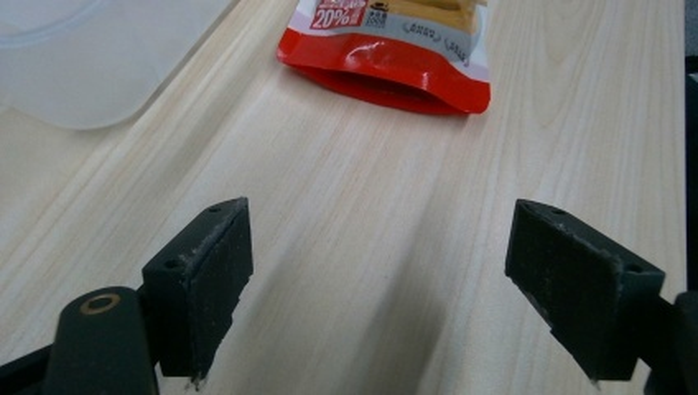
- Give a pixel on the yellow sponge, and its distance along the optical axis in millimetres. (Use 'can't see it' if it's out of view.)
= can't see it
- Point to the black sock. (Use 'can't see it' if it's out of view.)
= can't see it
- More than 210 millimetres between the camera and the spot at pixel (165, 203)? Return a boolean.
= False
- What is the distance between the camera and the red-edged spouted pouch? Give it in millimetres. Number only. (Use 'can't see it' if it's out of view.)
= 142
